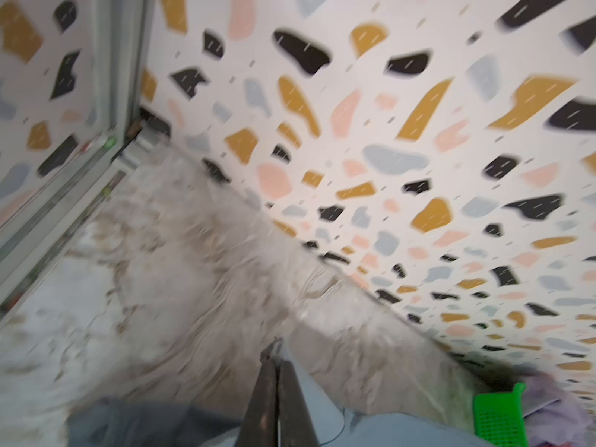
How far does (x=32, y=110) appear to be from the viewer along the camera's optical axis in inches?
8.05

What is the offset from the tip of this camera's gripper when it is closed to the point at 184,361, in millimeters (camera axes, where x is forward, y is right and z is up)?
(173, -119, -89)

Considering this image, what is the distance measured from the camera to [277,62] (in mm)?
230

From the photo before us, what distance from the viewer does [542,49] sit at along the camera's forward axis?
185 mm

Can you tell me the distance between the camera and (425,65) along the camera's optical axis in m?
0.206

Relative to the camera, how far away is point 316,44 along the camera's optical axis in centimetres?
21.3

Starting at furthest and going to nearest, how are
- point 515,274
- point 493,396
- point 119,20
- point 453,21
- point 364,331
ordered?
point 493,396 → point 364,331 → point 515,274 → point 119,20 → point 453,21

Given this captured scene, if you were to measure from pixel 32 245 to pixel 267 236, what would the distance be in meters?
0.262

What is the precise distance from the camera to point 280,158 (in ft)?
1.041

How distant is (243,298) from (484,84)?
1.025 ft

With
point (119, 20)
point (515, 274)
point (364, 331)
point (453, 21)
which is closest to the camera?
point (453, 21)

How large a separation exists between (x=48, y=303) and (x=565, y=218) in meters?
0.515

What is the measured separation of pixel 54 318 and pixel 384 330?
1.584ft

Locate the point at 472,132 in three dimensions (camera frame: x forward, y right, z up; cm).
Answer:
(23.8, 15.3, 7.5)

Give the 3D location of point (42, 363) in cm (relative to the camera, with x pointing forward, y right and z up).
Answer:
(19.8, -22.3, -11.4)

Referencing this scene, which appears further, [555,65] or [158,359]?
[158,359]

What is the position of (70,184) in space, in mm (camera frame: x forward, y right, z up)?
(266, -257, 41)

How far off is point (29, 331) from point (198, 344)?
0.149m

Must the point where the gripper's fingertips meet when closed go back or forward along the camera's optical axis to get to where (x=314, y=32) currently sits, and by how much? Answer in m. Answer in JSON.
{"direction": "forward", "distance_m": 0.114}

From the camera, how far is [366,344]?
44.2cm

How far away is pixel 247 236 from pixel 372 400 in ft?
1.070

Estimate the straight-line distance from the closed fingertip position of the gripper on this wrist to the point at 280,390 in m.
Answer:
0.019

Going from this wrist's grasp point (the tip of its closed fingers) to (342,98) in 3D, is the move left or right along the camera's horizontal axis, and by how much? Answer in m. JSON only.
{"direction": "right", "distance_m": 0.048}

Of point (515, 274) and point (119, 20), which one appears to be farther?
point (515, 274)

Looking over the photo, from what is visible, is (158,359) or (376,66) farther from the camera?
(158,359)

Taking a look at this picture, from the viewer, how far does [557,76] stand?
0.637 ft

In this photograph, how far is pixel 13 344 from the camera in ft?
0.627
